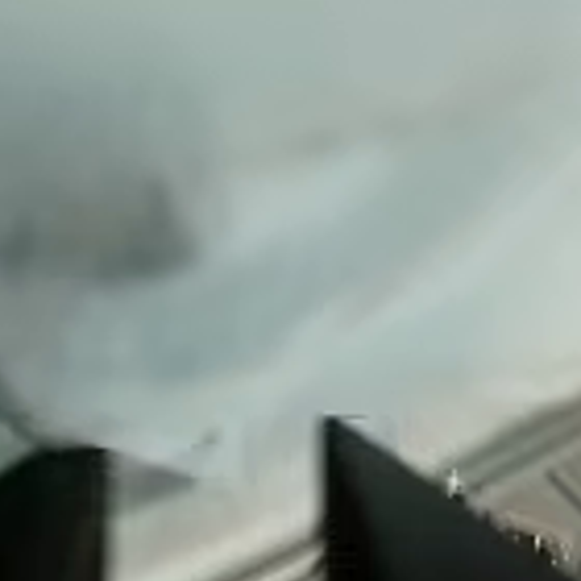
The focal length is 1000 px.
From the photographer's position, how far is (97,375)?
170mm

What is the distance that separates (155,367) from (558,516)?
0.24 m

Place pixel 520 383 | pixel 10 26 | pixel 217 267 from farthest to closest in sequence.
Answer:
pixel 520 383
pixel 217 267
pixel 10 26

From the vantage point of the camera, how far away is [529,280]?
0.26 m

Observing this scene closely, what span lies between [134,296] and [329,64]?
4.8cm

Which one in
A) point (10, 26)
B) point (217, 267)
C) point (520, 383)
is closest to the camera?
point (10, 26)

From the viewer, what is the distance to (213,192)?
6.16 inches

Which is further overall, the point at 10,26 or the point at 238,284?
the point at 238,284

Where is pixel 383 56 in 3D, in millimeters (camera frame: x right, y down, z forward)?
(15, -37, 160)

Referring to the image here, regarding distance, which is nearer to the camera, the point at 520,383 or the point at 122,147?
the point at 122,147

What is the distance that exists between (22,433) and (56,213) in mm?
48

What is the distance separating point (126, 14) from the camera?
12.2 cm

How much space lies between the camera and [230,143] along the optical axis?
0.15m

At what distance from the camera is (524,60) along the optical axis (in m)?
0.19

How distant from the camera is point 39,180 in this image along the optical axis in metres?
0.13

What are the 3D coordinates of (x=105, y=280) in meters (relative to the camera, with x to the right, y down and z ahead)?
(-0.029, -0.002, 0.154)

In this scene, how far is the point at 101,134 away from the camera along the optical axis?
13.3 cm

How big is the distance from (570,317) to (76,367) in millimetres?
180

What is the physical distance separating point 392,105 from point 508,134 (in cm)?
4.1

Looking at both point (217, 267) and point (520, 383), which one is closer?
point (217, 267)

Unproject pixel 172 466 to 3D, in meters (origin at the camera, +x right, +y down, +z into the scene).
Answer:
(-0.025, 0.037, 0.208)

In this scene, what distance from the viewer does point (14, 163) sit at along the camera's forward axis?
0.13 m

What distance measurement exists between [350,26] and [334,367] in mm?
93
